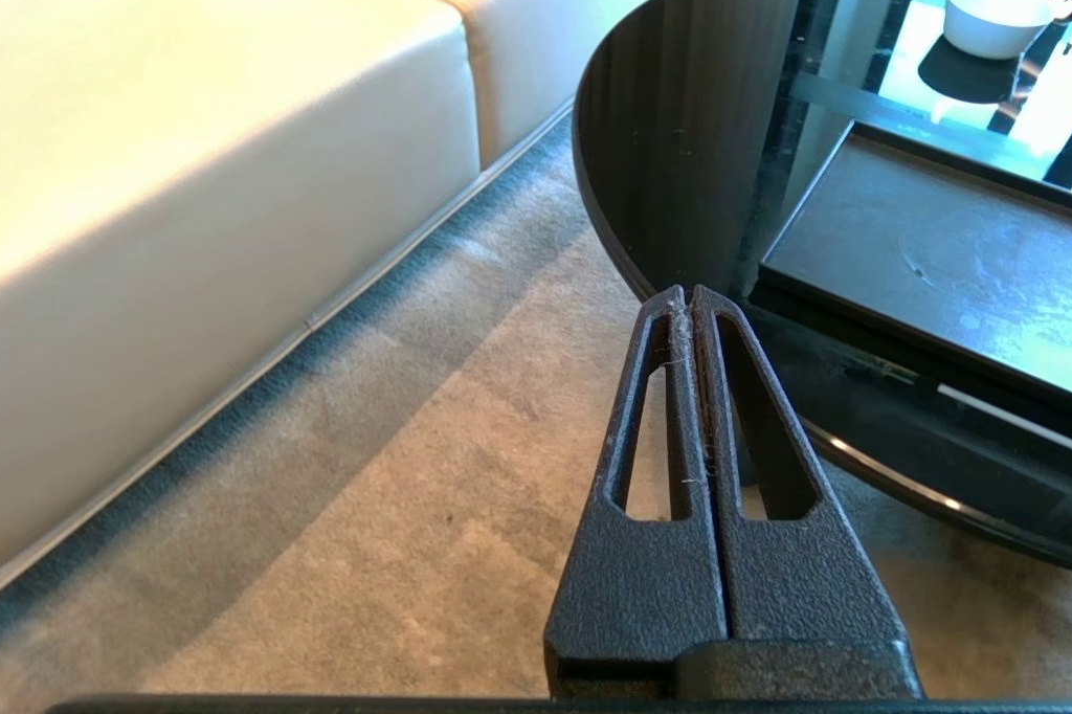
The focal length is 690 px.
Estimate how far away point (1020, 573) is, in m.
0.854
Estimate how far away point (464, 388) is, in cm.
100.8
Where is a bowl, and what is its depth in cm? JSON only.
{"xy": [999, 14], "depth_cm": 83.1}
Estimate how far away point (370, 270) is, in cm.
97.2
